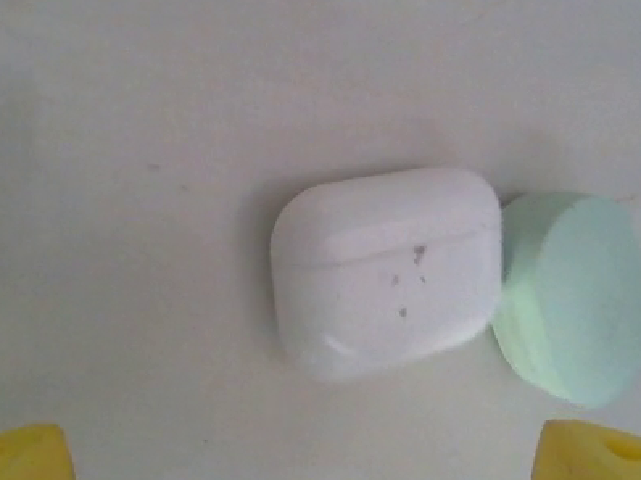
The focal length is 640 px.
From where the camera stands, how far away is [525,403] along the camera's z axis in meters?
0.196

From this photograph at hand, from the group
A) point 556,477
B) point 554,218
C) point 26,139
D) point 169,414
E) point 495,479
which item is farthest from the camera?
point 495,479

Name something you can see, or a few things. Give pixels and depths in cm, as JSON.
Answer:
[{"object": "closed white charging case", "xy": [387, 271], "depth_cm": 13.6}, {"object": "mint case", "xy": [574, 298], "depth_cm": 16.1}]

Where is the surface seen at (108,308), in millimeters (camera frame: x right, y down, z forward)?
(-43, 14, 128)

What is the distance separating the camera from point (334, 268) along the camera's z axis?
0.427ft

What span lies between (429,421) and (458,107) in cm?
8.5

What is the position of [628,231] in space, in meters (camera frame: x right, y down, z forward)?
(0.081, -0.002, 0.169)

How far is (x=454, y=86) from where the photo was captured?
165 mm

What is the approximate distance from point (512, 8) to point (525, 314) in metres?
0.082

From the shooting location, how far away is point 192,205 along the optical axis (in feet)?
0.440

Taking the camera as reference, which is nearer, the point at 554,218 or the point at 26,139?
the point at 26,139

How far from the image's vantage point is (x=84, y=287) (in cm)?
12.5

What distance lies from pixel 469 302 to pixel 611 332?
4.7 cm

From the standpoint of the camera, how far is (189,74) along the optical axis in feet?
0.425

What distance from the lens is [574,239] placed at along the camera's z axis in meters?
0.158

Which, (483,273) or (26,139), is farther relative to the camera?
(483,273)

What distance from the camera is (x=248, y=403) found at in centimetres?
14.8

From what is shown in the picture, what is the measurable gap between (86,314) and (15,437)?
0.152 feet
